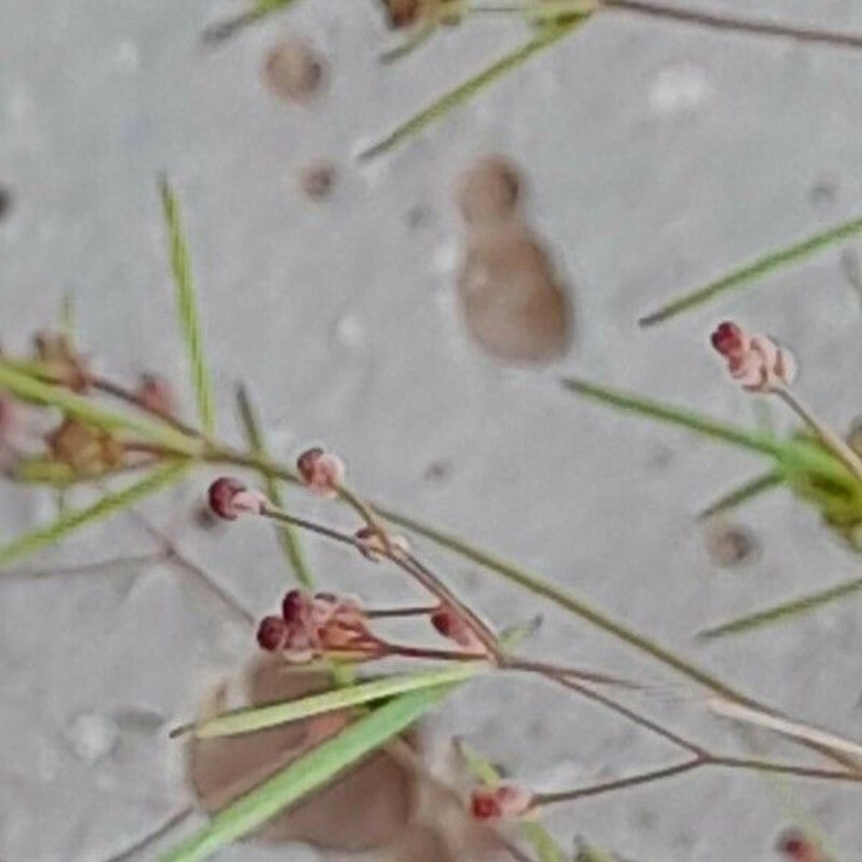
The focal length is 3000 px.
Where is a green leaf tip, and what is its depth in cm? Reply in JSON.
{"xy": [329, 703], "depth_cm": 9.9}
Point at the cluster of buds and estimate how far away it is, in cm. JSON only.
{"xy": [316, 628], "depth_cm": 9.8}
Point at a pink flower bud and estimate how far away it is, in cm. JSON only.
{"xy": [753, 358], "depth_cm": 9.4}
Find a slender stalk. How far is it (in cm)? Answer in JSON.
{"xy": [402, 563], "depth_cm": 10.1}
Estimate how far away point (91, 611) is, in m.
0.143
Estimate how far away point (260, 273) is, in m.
0.143
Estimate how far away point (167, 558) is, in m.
0.144
